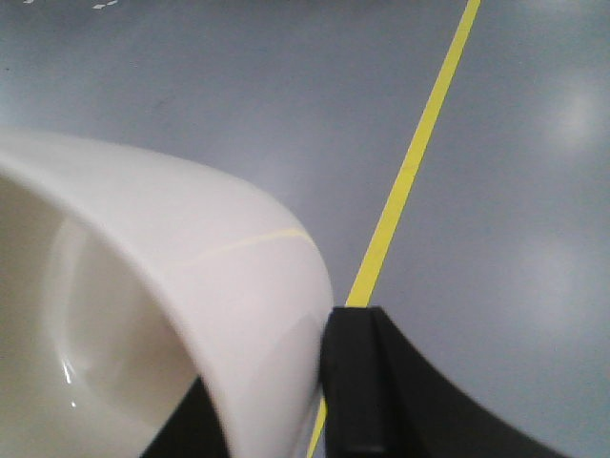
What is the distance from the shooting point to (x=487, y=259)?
4.084ft

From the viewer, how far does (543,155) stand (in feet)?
4.808

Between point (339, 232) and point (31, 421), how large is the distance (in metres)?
1.247

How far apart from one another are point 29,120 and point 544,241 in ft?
6.667

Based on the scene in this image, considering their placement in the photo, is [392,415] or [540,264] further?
[540,264]

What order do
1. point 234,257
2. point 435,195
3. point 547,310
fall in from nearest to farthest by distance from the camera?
point 234,257, point 547,310, point 435,195

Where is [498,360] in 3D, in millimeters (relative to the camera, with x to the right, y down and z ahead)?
(438, 332, 1068)

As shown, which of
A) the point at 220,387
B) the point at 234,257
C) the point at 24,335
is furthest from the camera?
the point at 24,335

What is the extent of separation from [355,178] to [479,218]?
1.295 feet

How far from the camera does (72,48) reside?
2.442m

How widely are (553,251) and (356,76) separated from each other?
3.367 ft

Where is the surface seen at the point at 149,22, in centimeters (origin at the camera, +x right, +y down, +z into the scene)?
(-82.3, -101.0, 251.3)

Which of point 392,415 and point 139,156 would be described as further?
point 139,156

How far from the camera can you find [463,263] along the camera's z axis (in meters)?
1.244

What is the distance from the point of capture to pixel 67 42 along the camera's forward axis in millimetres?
2495

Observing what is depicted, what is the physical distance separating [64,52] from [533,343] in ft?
8.134

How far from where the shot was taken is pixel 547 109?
5.260ft

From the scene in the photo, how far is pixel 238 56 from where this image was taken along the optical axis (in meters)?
2.139

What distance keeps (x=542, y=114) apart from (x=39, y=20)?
273.1cm

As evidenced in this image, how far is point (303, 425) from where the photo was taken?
103 mm

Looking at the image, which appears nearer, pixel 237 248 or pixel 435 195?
pixel 237 248

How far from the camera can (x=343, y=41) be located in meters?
2.095

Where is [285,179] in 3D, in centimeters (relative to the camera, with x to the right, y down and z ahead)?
(-6.4, -11.0, 155.9)
